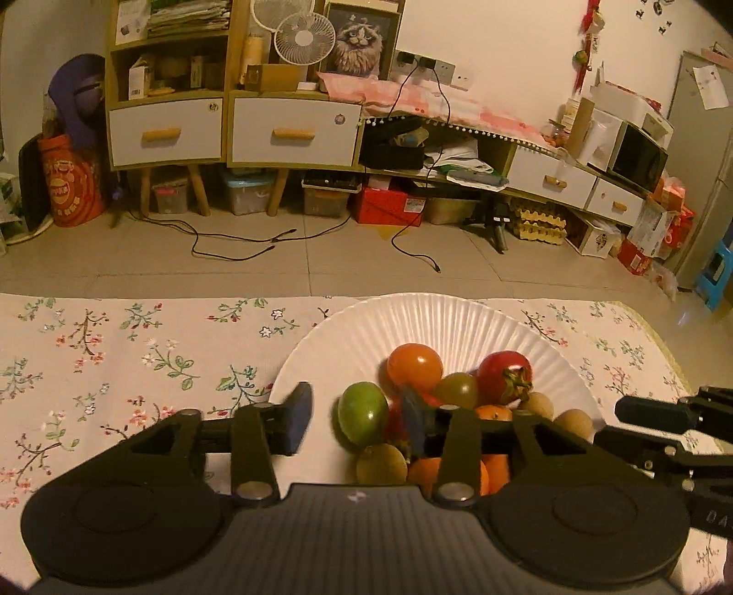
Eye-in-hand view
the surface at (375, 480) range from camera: 15 cm
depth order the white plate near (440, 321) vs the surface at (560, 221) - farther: The surface at (560, 221)
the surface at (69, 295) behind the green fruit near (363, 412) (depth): 50 cm
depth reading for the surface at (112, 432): 16 cm
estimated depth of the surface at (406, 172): 101 cm
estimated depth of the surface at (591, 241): 129 cm
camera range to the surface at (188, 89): 80 cm
